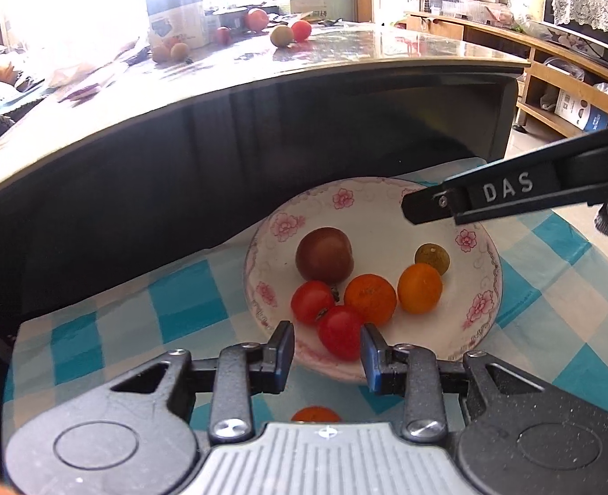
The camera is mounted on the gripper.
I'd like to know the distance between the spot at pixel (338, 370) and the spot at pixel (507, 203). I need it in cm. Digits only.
12.8
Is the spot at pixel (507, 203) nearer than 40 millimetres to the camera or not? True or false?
False
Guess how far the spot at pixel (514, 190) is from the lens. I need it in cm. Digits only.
9.0
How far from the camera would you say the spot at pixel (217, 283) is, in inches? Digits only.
10.2
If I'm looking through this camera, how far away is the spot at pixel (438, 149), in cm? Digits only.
32.0
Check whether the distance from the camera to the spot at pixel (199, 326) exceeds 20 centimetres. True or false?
True
